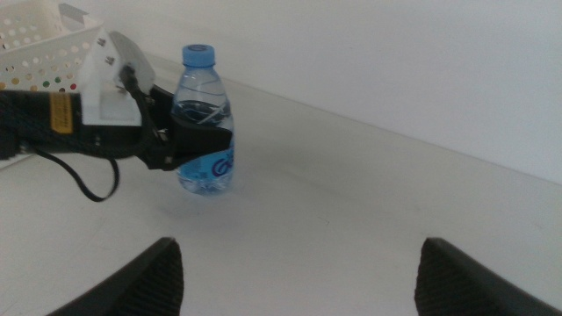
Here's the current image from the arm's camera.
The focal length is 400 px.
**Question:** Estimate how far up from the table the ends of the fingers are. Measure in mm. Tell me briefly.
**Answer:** I'd estimate 226 mm.

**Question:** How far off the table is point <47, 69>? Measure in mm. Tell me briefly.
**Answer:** Its height is 114 mm.

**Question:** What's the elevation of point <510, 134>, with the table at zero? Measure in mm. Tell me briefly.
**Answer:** It's 47 mm up.

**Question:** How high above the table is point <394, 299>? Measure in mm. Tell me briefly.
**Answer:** It's 0 mm up.

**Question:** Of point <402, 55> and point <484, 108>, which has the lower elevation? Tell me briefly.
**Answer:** Point <484, 108> is lower.

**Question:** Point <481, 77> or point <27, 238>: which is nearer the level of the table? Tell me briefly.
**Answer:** It's point <27, 238>.

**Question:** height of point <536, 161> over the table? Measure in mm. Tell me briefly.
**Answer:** Its height is 21 mm.

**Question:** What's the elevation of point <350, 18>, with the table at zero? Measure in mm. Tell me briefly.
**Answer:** Its height is 150 mm.

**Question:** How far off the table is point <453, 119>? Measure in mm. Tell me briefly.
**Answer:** Its height is 45 mm.

